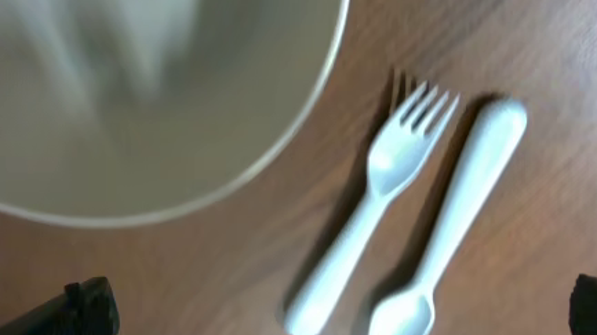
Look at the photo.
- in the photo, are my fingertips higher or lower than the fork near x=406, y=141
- lower
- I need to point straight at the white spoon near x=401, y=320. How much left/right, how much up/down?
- 37 mm right, 117 mm down
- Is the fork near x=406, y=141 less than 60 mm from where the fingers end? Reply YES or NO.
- NO
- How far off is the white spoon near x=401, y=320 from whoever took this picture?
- 239 mm
